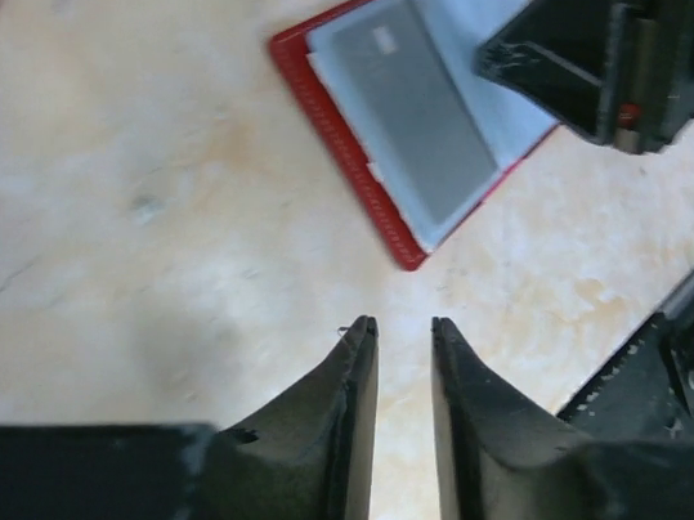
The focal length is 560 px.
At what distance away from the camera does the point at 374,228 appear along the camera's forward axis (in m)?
0.225

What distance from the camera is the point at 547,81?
22.3 centimetres

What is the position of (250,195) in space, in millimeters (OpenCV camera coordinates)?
(-33, -22, 196)

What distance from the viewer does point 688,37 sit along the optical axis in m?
0.154

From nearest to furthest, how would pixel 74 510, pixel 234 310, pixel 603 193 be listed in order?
1. pixel 74 510
2. pixel 234 310
3. pixel 603 193

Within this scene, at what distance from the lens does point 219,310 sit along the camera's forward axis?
187 mm

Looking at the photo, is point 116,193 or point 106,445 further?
point 116,193

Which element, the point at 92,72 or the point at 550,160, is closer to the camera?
the point at 92,72

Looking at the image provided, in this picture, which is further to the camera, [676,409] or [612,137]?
[676,409]

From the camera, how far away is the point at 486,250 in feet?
0.855

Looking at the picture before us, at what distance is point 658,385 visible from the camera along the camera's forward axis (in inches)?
13.22

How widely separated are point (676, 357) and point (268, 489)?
0.370 meters

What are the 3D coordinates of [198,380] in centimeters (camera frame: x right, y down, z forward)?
(-4.6, 3.8, 18.1)

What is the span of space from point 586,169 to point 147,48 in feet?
0.799

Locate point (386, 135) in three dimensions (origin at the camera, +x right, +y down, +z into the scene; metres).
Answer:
(0.016, -0.049, 0.220)

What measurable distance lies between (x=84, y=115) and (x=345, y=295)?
4.12 inches

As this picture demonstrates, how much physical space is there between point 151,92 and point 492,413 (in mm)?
150

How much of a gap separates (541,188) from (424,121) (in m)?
0.094

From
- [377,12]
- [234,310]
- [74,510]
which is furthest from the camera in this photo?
[377,12]

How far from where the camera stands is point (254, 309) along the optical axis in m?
0.194

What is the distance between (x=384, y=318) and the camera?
0.224m

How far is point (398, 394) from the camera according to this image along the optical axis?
8.84 inches

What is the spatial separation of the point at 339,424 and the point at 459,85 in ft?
0.659
